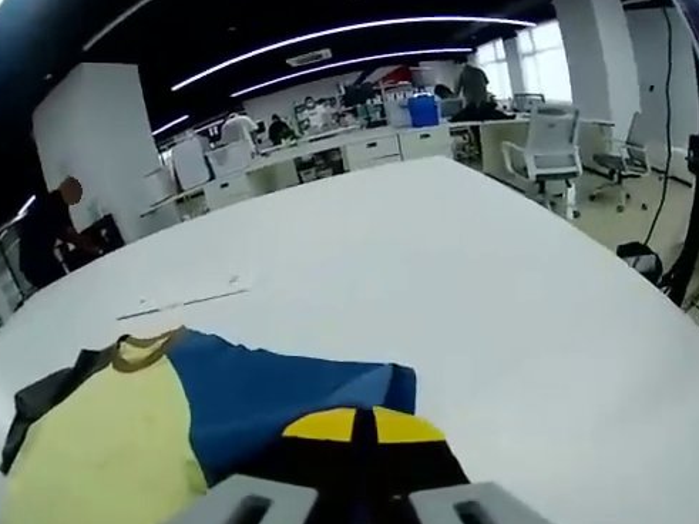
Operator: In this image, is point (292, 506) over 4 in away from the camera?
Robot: Nope
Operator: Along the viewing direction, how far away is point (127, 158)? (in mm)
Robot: 2328 mm
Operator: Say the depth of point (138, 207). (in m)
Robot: 2.420 m
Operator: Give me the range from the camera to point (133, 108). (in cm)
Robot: 239.5 cm
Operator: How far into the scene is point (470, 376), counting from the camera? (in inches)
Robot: 7.6 in
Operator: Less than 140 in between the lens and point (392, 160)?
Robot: Yep
